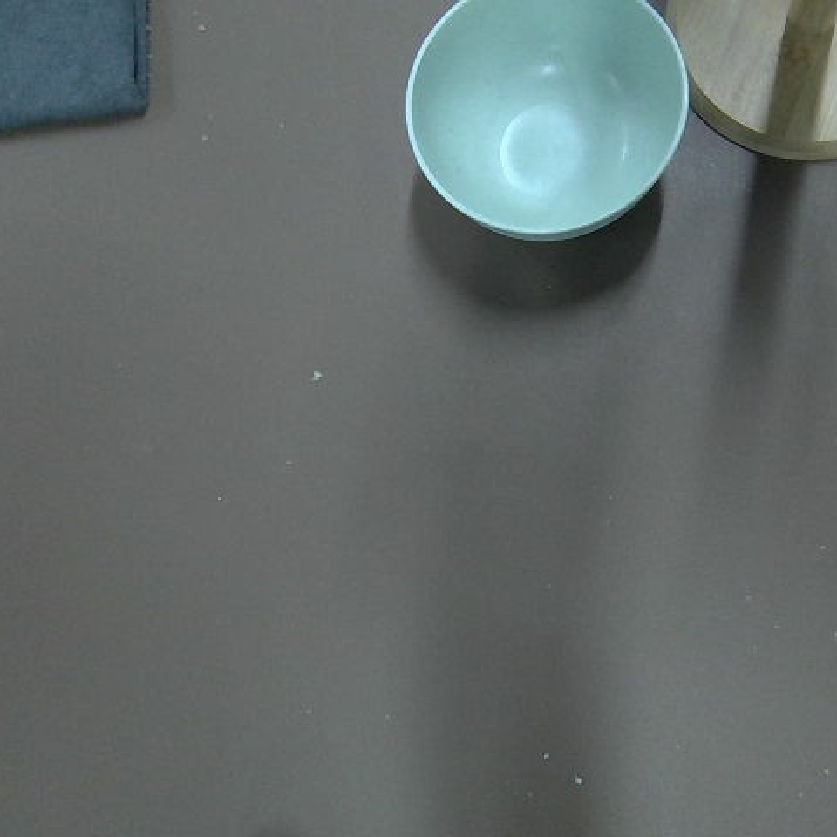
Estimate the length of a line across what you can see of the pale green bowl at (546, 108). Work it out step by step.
Physical size ≈ 13.2 cm
Edges: (407, 120), (686, 120)
Size in the image = 686 − 407 = 279 px
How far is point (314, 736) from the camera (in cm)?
41.2
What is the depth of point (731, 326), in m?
0.414
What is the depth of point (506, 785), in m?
0.399
